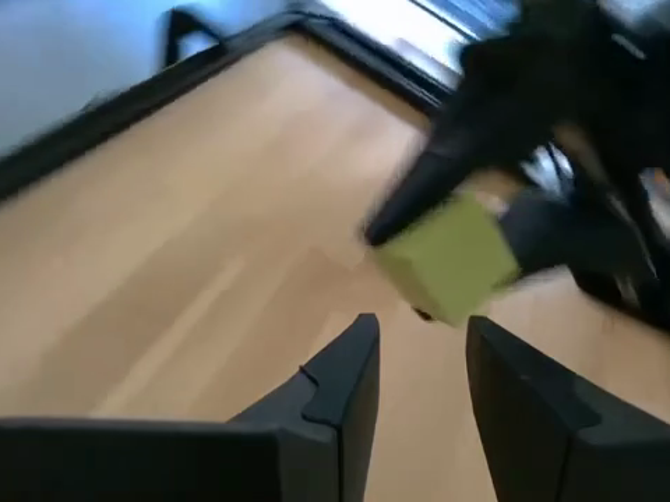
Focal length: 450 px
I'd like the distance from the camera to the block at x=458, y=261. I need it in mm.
139 mm
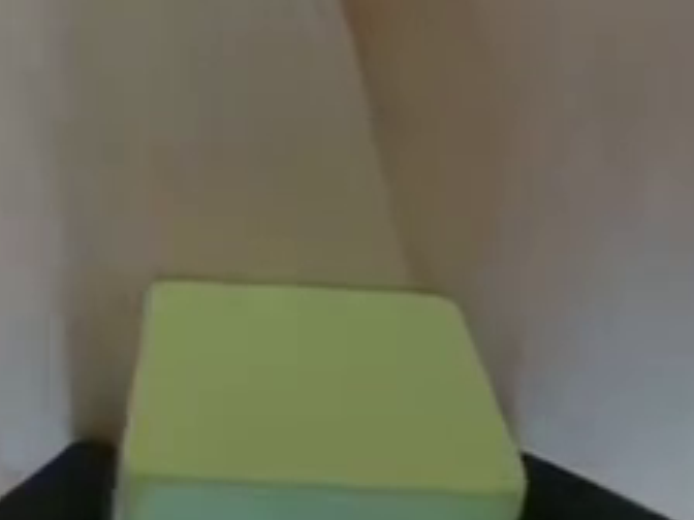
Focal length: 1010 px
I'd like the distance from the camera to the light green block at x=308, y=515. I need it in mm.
78 mm
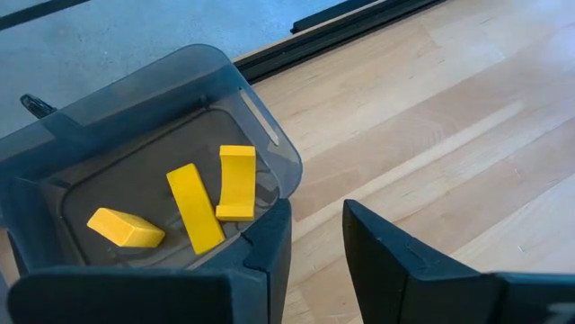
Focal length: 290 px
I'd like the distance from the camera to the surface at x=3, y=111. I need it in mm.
1127 mm
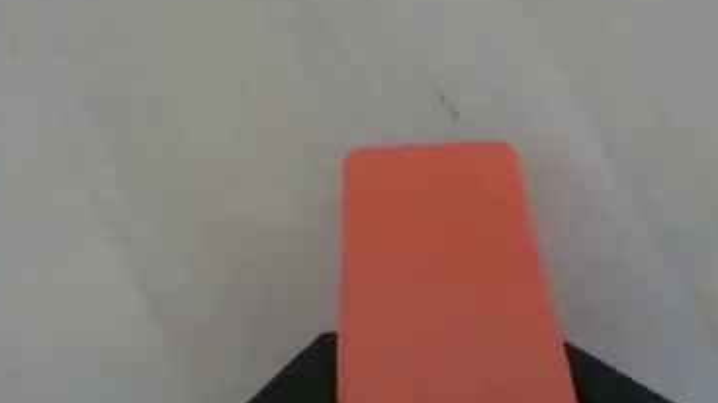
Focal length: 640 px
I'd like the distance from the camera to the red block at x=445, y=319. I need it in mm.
81 mm
